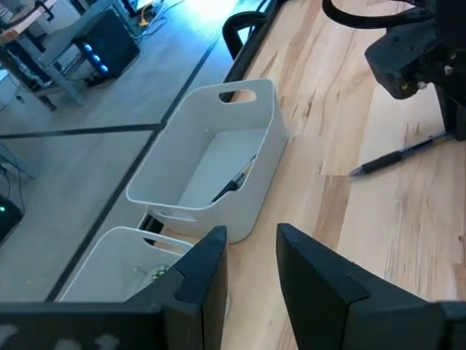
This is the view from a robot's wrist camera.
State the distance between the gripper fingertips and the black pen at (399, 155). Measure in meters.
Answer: 0.291
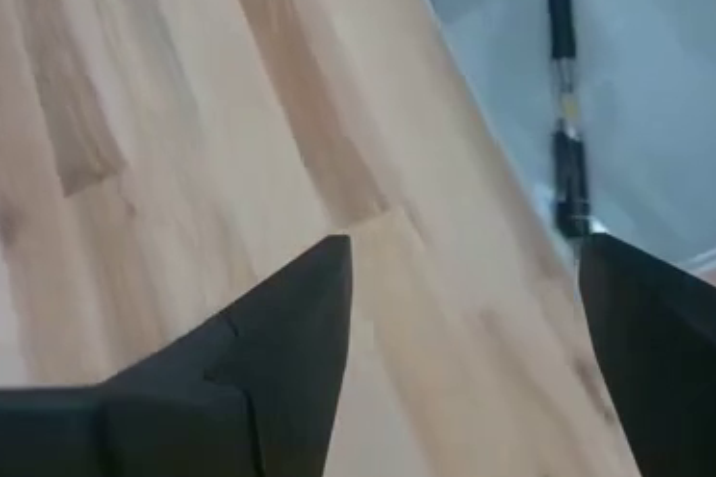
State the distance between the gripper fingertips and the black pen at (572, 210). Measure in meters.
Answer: 0.187
